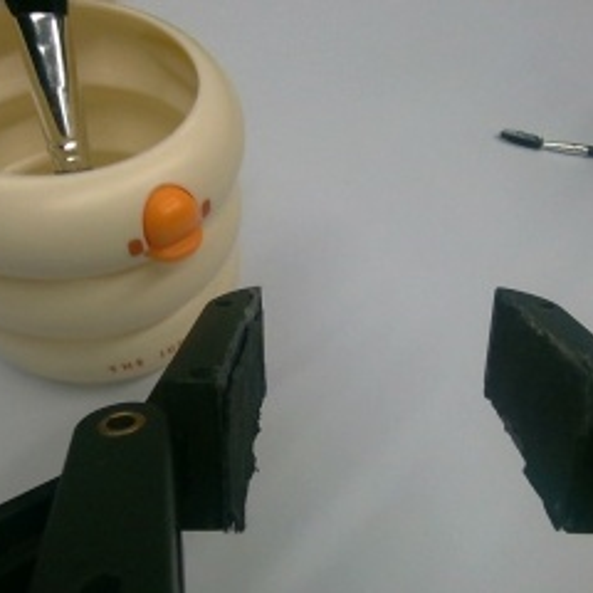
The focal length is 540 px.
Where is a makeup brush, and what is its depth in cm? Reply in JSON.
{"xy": [55, 92], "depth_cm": 16.1}
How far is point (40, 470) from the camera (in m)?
0.184
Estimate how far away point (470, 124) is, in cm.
33.2
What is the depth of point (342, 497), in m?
0.196
